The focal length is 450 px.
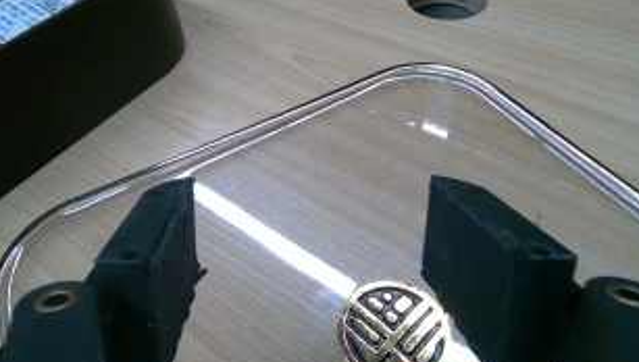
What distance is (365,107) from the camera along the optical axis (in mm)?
240

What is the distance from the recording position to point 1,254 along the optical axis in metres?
0.19

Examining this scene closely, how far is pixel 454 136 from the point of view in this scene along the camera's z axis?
226 millimetres

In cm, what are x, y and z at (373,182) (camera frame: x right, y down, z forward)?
(2.4, 0.0, 20.9)

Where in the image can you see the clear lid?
(477, 125)

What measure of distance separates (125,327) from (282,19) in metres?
0.26

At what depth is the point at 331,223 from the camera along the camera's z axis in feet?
0.64

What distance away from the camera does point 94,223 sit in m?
0.20

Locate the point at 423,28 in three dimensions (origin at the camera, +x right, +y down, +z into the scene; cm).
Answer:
(6.3, -9.4, 28.3)

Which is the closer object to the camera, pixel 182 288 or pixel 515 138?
pixel 182 288

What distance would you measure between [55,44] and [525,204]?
21.9 cm

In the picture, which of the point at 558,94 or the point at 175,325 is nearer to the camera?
the point at 175,325

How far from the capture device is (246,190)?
0.680 feet

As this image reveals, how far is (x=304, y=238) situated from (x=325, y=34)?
0.482 feet

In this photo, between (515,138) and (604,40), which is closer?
(515,138)

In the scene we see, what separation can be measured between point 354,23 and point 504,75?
0.311 ft

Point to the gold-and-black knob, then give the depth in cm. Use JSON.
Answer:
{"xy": [394, 333], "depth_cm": 13.4}

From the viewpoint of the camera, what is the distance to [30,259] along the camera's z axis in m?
0.18

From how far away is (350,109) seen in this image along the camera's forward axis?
0.786 ft
